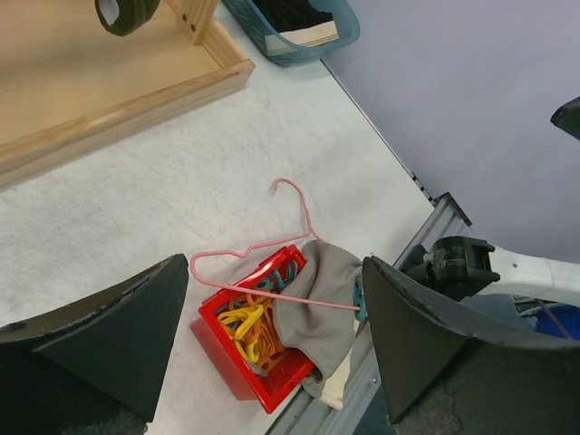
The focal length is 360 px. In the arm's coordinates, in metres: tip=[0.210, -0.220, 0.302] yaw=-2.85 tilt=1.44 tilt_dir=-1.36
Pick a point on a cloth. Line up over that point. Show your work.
Cloth: at (321, 331)
Spot straight below the gripper: (139, 359)
Gap right in the image ≈ 0.175 m
Gap up in the image ≈ 0.037 m
Image right, in the arm's axes = (cos(yaw), sin(yaw)) = (cos(-2.85), sin(-2.85)) = (-0.958, -0.287)
Image up, in the arm's axes = (-sin(yaw), cos(yaw)) = (0.287, -0.958)
Move = gap right · image right + gap up · image up = 0.175 · (-0.958, -0.287) + 0.037 · (0.287, -0.958) = (-0.157, -0.086) m
Target = tip + move = (0.210, -0.220) + (-0.157, -0.086) = (0.053, -0.306) m
Distance to move = √((-0.157)² + (-0.086)²) = 0.179 m
Lined up before the move (within 0.02 m)? 0.179 ≥ 0.02, so no
